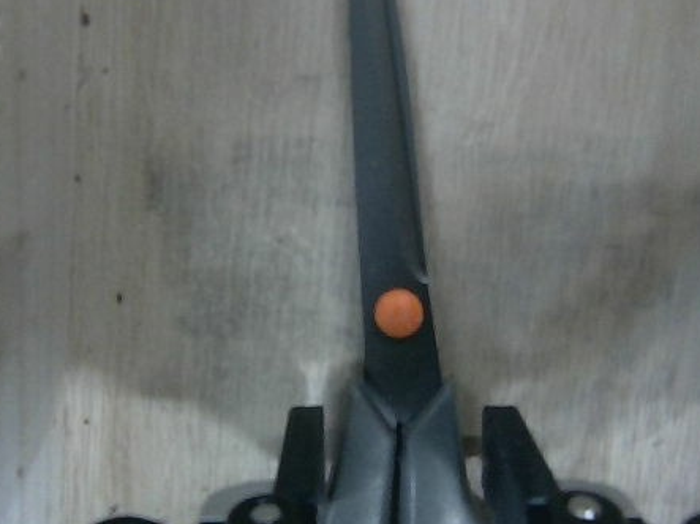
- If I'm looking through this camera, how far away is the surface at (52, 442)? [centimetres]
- Approx. 14.7 cm.
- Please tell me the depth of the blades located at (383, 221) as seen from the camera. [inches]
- Approx. 5.6 in.
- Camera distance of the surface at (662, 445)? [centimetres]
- Approx. 16.0 cm.
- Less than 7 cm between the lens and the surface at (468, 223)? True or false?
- False.
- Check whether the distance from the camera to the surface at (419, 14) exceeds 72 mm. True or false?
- True.
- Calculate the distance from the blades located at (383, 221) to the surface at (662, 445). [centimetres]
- Approx. 8.0 cm.
